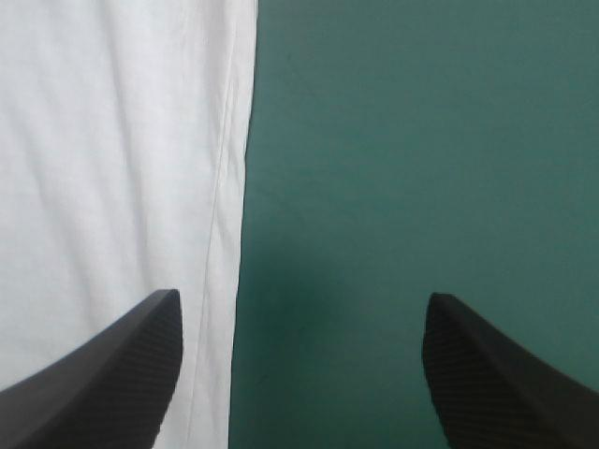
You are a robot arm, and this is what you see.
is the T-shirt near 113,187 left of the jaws yes
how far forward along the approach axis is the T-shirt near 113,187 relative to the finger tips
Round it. 14 centimetres
